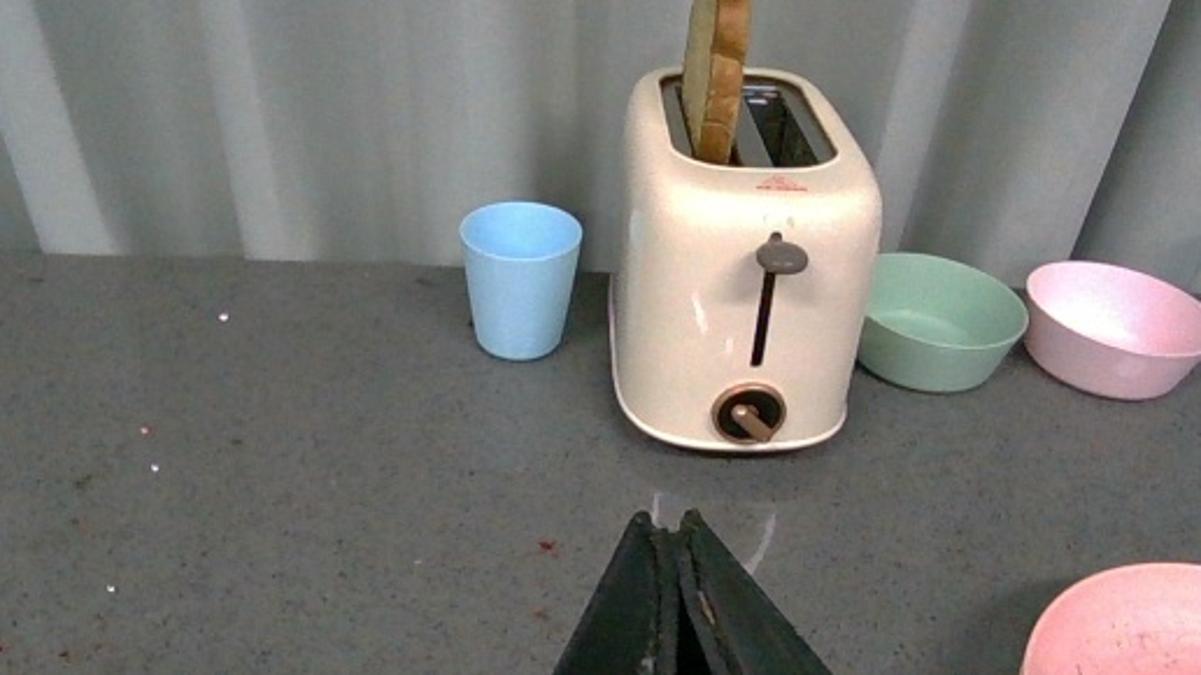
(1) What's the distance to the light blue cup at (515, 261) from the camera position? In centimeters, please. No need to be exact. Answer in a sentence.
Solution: The camera sees the light blue cup at (515, 261) at a depth of 57 cm.
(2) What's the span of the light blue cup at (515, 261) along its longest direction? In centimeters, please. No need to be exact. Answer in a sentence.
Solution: Based on the photo, the length of the light blue cup at (515, 261) is estimated at 11 cm.
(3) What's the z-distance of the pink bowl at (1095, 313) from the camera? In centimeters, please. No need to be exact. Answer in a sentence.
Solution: The picture puts the pink bowl at (1095, 313) at a depth of 68 cm.
